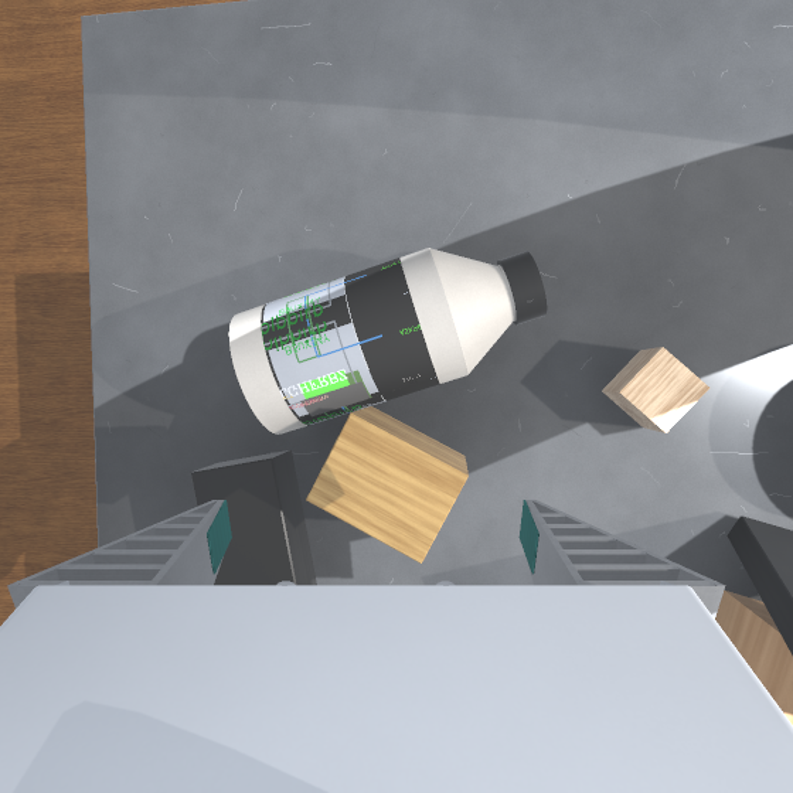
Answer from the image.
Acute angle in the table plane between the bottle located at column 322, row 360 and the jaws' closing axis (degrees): 18
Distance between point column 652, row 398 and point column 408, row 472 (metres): 0.115
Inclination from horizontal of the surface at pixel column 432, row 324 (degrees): 12
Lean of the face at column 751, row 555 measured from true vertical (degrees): 0
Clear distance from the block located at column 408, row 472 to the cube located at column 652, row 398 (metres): 0.076
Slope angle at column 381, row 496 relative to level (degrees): 0
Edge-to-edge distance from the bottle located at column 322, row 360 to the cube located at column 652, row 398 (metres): 0.048
